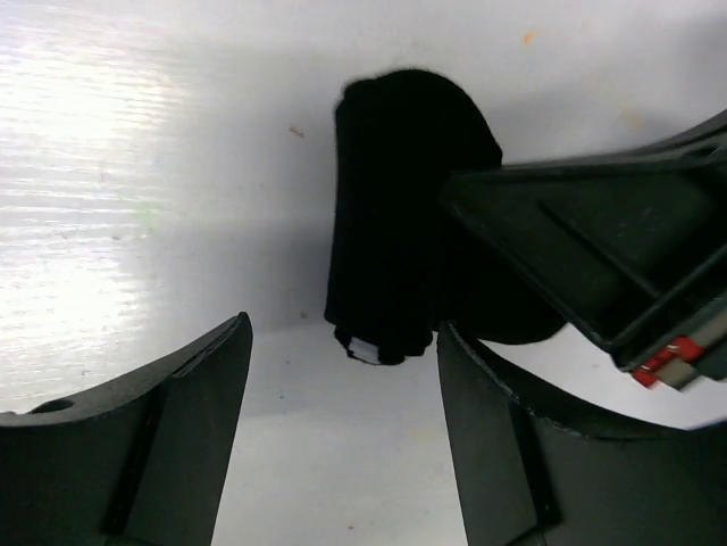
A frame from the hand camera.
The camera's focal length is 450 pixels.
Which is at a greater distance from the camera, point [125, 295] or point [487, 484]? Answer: point [125, 295]
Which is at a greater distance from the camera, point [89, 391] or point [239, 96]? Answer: point [239, 96]
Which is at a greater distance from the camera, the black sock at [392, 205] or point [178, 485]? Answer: the black sock at [392, 205]
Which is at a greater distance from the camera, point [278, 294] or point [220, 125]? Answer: point [278, 294]
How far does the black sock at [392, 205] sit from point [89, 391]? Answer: around 5.0 inches
